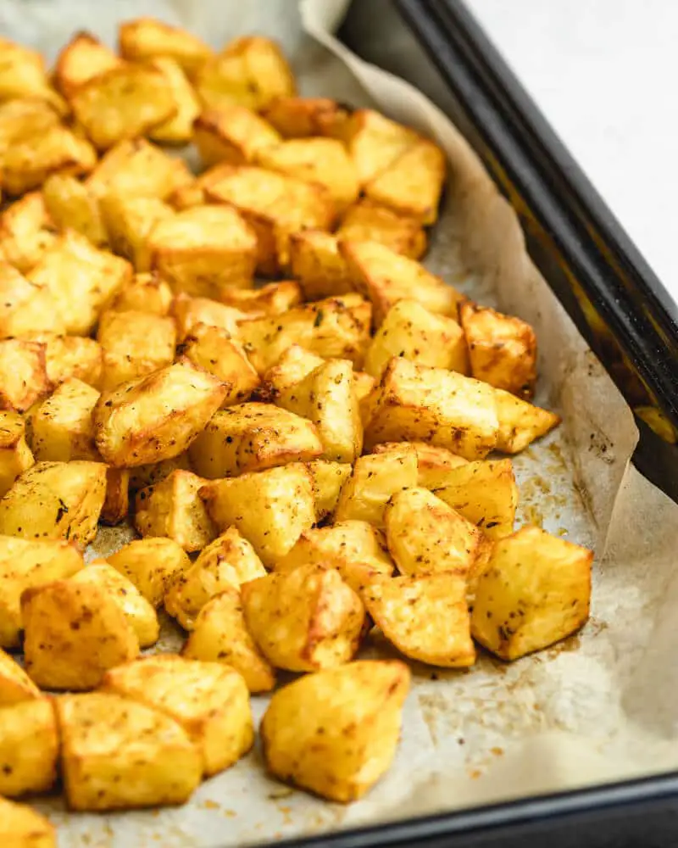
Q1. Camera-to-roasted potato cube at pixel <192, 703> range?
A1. Around 14 in.

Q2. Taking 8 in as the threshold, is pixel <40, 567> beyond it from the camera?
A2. yes

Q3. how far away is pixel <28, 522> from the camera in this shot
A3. Depth: 16 in.

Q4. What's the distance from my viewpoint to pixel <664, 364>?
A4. Close to 17 in.

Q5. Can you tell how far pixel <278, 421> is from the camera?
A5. The depth is 17 in.

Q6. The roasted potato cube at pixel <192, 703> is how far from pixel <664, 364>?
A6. About 6 in.

